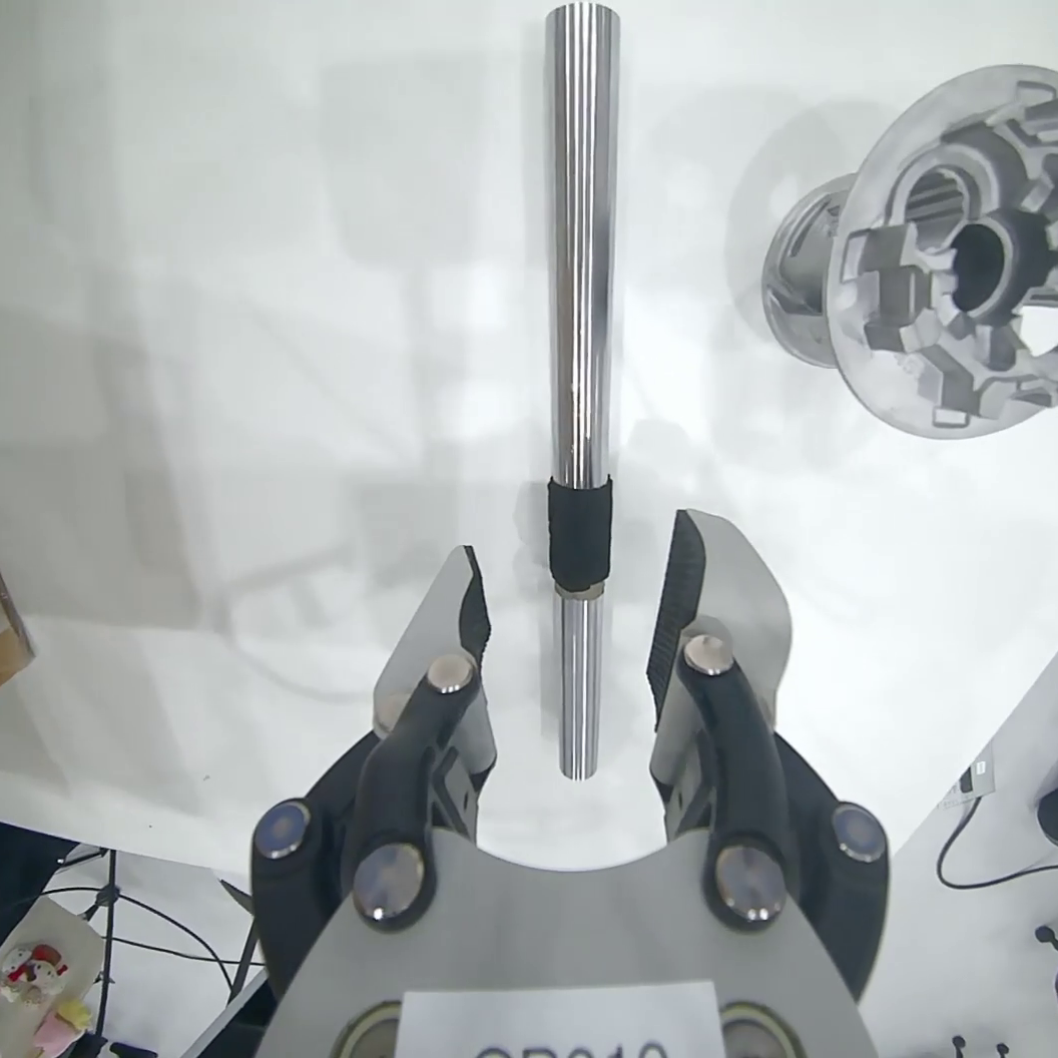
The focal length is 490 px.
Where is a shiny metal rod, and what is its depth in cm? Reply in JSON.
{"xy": [588, 302], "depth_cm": 11.3}
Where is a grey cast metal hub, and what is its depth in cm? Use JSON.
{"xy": [968, 249], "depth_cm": 7.6}
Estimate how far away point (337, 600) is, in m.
0.165
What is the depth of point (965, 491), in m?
0.148
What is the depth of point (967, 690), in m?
0.185
